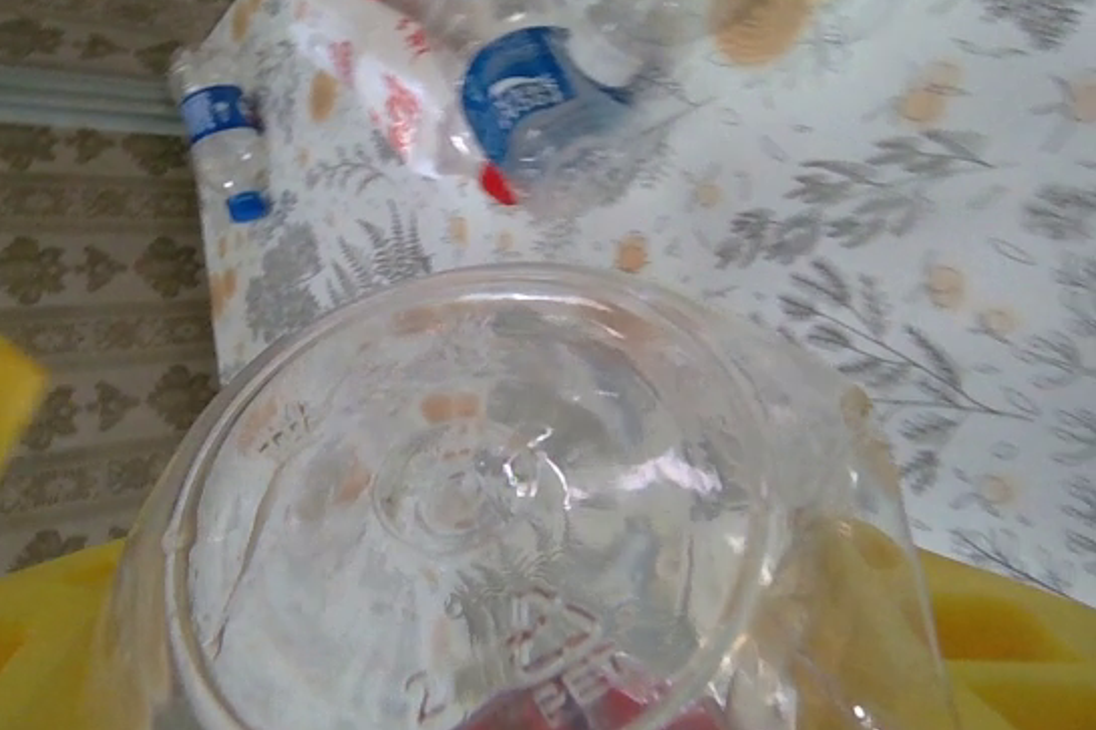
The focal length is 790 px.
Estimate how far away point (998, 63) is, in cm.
24.8
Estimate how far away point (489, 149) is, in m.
0.361
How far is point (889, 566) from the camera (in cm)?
7.8
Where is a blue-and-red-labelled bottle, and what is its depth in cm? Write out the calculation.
Position in the image: (224, 129)
Edge pixels: (190, 142), (260, 124)
Size in the image = sqrt((260 - 190)**2 + (142 - 124)**2) = 72 px
Physical size ~ 6.0 cm
Distance from the camera = focal length * physical size / size in the image = 790 * 6.0 / 72 = 65.8 cm
